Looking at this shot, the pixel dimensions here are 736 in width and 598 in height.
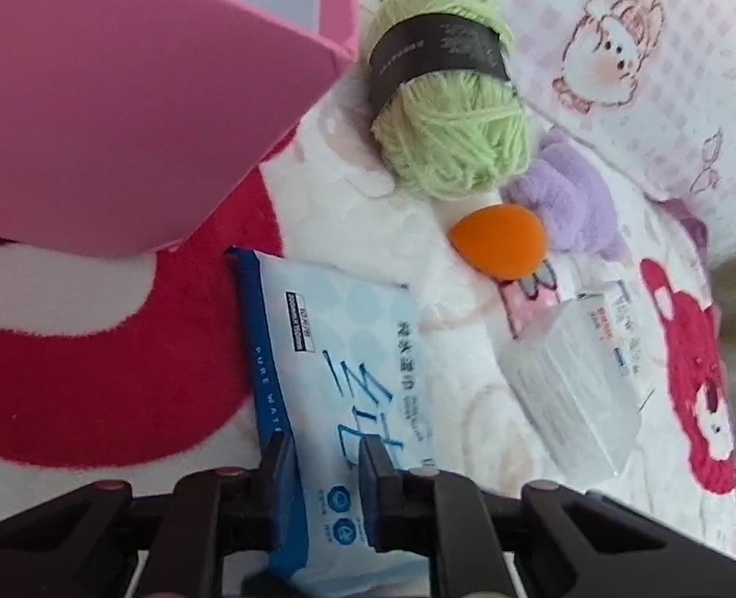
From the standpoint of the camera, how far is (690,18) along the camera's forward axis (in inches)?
15.24

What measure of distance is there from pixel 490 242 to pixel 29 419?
22.1 cm

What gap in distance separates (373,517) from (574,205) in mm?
264

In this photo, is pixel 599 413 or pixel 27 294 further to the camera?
pixel 599 413

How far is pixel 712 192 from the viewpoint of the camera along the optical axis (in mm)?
522

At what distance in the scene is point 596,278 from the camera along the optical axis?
373 mm

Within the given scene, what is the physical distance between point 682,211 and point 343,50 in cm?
55.4

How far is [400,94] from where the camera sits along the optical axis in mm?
231

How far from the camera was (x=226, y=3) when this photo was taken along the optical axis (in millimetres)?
78

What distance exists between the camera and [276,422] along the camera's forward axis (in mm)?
161

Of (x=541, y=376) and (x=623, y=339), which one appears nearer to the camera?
(x=541, y=376)

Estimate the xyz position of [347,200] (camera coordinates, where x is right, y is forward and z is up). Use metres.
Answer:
(-0.009, 0.243, 0.044)

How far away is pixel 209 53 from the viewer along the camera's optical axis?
0.288 ft

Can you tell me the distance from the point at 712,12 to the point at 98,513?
0.576 m

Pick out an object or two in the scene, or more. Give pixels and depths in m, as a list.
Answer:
- open pink box (24, 81): 0.085 m
- checked pillow (648, 15): 0.371 m

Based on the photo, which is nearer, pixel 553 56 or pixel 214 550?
pixel 214 550

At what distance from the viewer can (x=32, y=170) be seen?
0.112 meters

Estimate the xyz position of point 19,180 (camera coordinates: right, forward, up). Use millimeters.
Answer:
(-86, 114, 31)
